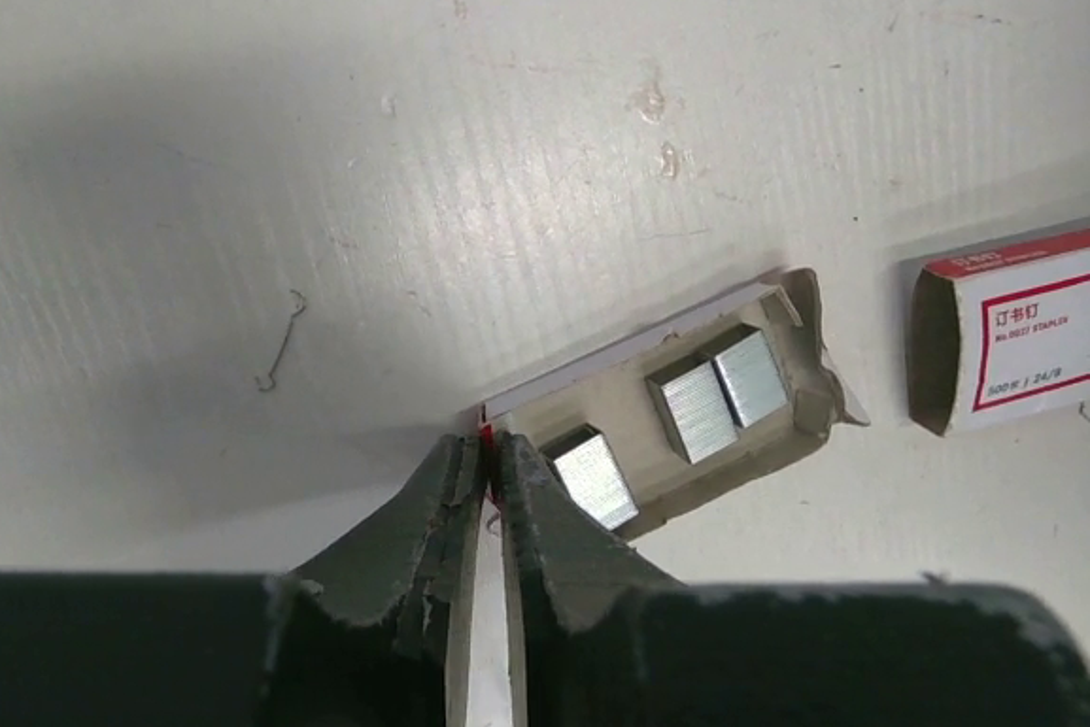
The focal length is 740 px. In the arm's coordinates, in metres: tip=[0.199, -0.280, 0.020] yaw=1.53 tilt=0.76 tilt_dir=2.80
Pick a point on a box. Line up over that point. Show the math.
Box: at (1000, 316)
Where the gripper would land: (484, 447)
Gap right in the picture ≈ 0.111 m
Gap up in the picture ≈ 0.026 m
Picture right, in the arm's axes = (cos(yaw), sin(yaw)) = (cos(1.53), sin(1.53)) = (0.041, 0.999)
Picture up, in the arm's axes = (-sin(yaw), cos(yaw)) = (-0.999, 0.041)
Move = gap right · picture right + gap up · picture up = 0.111 · (0.041, 0.999) + 0.026 · (-0.999, 0.041) = (-0.021, 0.112) m
Target = tip + move = (0.199, -0.280) + (-0.021, 0.112) = (0.178, -0.168) m
Length of the move = √((-0.021)² + 0.112²) = 0.114 m
Already lined up (within 0.02 m)? 0.114 ≥ 0.02, so no
